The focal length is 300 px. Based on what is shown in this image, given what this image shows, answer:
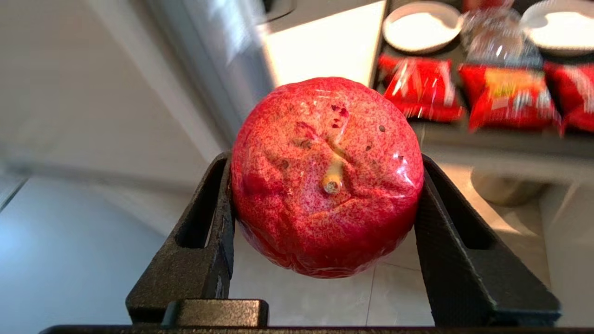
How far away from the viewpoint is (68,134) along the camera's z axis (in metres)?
0.33

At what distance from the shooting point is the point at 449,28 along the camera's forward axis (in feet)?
1.49
